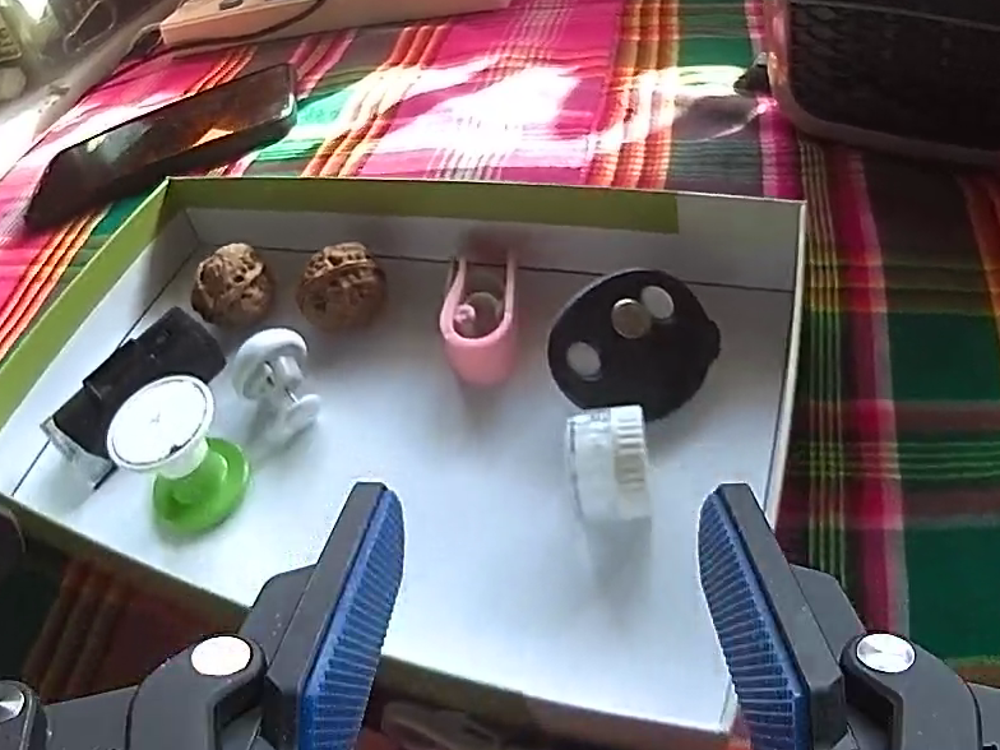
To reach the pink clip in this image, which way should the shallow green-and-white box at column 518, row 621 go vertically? Up
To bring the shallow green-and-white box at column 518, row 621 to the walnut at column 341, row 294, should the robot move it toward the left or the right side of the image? Left
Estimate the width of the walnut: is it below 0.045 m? Yes
